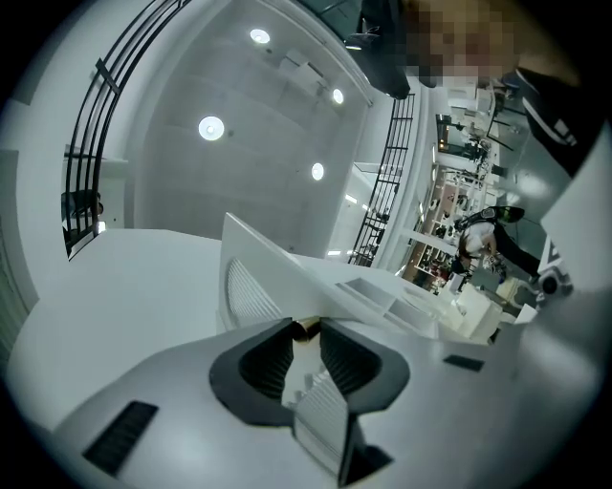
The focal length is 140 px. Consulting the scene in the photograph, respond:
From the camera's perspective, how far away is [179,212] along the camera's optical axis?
2.90 metres

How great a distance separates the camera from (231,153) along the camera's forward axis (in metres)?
3.16

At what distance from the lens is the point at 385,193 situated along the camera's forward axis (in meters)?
4.70

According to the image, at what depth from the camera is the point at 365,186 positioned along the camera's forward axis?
577.2 centimetres

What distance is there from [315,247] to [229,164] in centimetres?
436.4

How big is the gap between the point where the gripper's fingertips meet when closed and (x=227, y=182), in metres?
4.33

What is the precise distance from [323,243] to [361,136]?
483.2 centimetres

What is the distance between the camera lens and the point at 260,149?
11.648 ft

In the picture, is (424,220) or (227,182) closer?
(227,182)

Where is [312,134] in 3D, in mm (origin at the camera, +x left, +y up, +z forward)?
(-248, 3747, 4099)

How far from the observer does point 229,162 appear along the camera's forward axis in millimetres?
3257

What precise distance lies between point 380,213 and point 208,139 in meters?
5.72

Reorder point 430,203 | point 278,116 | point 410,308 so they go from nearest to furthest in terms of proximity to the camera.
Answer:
point 410,308 → point 278,116 → point 430,203

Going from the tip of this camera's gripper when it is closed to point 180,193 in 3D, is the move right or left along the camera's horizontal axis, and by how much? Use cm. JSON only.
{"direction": "left", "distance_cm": 301.1}

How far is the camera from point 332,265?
190.2 cm

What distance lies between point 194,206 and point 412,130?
6912 mm

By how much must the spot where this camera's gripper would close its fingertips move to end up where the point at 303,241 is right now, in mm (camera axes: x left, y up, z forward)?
(55, 271, 5742)

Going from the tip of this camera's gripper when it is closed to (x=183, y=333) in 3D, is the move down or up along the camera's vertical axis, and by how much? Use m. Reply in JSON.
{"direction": "down", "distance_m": 0.306}

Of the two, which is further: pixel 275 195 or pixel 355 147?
pixel 355 147

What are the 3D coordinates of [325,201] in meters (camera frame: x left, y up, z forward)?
(-0.835, 1.791, 5.622)

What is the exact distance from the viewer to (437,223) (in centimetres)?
360.5

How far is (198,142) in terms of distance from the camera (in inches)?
98.38

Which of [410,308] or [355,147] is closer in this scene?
[410,308]

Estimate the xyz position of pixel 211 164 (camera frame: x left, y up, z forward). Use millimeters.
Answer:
(2331, 2061, 2984)

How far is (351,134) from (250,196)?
4.68 m

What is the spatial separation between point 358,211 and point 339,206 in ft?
2.92

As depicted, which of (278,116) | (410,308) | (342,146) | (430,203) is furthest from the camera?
(342,146)
